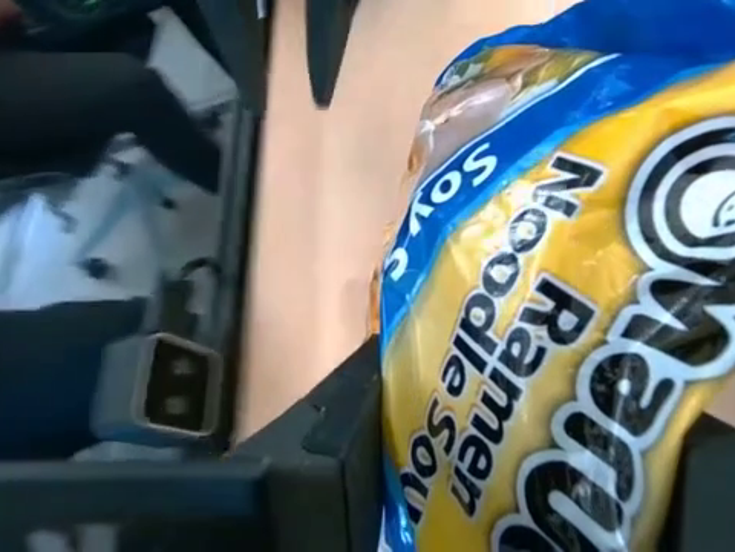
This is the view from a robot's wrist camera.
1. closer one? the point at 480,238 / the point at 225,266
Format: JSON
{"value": "point at 480,238"}
